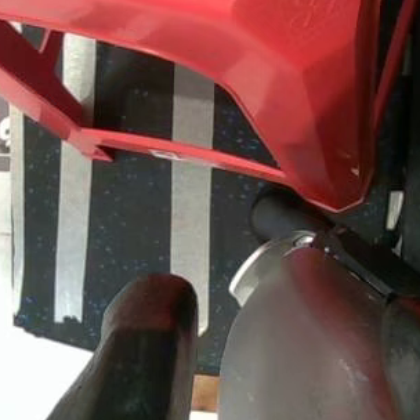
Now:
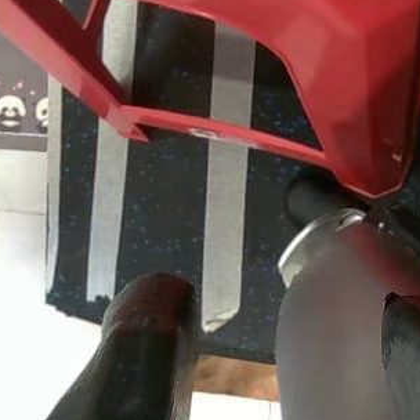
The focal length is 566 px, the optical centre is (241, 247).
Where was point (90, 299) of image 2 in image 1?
[58, 320]
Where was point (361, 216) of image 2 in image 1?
[312, 237]
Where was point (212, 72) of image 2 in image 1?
[173, 91]
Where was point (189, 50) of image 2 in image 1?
[151, 69]
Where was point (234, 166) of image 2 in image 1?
[198, 184]
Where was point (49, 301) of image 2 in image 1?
[16, 324]
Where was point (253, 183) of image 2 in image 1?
[218, 199]
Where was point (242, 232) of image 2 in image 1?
[208, 249]
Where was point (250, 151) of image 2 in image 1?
[213, 170]
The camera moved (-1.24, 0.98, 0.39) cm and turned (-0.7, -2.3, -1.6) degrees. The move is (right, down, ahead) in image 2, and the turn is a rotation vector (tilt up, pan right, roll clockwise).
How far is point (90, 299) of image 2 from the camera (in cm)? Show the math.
In image 1: (58, 320)
Lens distortion: small
Without the rotation = (58, 320) rotated by (0.7, 2.3, 1.6) degrees = (81, 307)
Disparity in x = 81 - 90 = -9 px, too small to triangulate
Estimated depth ≈ 67.0 cm
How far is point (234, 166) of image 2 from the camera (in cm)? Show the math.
In image 1: (198, 184)
Lens distortion: small
Without the rotation = (198, 184) rotated by (0.7, 2.3, 1.6) degrees = (223, 176)
Disparity in x = 223 - 234 = -11 px
Pixels from centre = 223 - 241 = -18 px
Depth = (focal length × move right - pixels from centre × move ahead) / disparity = (566 × (-1.24) - (-18) × 0.39) / (-11) = (-701.84 - (-7.02)) / (-11) = -694.82 / (-11) = 63.2 cm
